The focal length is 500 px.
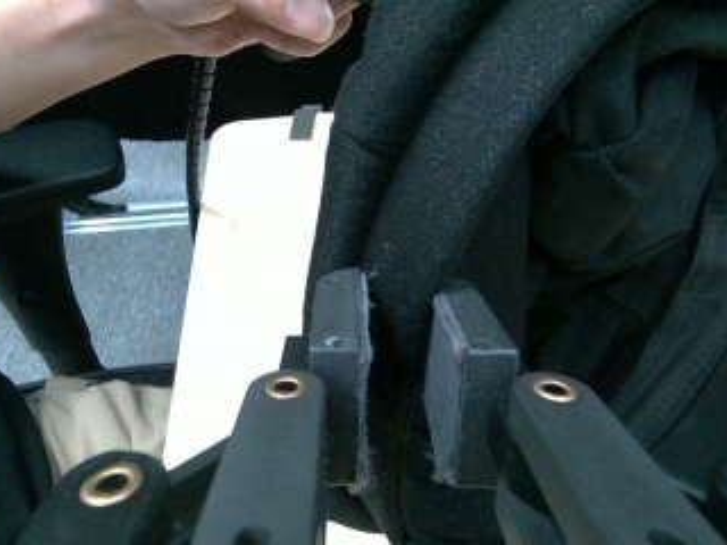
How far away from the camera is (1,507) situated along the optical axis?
0.966ft

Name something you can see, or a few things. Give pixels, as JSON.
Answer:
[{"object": "hat", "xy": [589, 171]}]

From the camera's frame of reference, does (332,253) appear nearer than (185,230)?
Yes

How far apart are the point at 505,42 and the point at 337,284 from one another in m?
0.051

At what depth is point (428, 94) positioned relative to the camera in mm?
92

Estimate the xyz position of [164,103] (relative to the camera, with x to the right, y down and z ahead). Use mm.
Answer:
(-479, -408, 1166)

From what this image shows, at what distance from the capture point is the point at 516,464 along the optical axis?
6.7cm

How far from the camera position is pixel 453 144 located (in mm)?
86

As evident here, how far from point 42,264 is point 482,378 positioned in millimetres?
474

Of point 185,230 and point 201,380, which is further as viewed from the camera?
point 185,230

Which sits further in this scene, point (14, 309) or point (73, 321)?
point (73, 321)

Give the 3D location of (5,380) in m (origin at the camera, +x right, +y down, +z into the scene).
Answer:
(-0.278, 0.084, 0.369)

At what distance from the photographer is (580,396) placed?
6.8 cm

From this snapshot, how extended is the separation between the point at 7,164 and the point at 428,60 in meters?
0.405

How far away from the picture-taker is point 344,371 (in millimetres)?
74

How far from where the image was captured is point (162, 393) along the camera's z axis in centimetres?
41.6

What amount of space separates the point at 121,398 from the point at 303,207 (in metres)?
0.221

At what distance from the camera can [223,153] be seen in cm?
43.9
